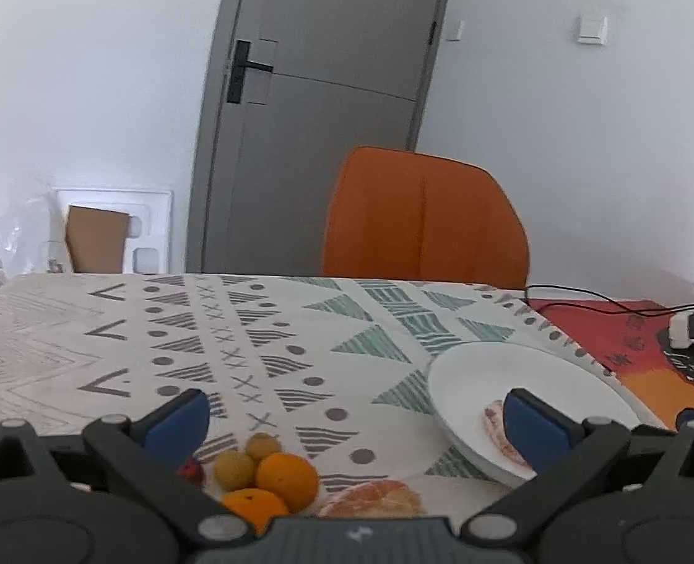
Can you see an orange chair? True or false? true
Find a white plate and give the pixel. (555,377)
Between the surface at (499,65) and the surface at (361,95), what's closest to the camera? the surface at (499,65)
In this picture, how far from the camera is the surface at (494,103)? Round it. 5 ft
